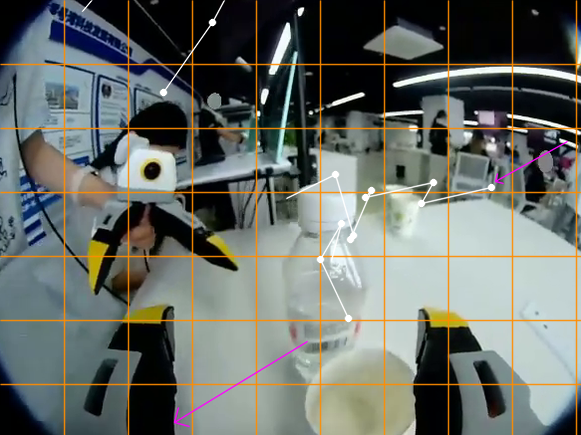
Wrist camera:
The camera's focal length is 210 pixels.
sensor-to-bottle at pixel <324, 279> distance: 11.8 cm
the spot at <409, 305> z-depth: 23.5 cm
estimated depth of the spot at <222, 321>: 23.7 cm
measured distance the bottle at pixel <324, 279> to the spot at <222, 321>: 18.7 cm
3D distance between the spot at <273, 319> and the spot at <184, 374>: 13.1 cm
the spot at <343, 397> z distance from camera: 9.7 cm
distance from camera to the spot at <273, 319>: 24.1 cm
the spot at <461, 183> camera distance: 187.3 cm
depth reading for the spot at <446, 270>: 28.5 cm
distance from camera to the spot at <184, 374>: 15.5 cm
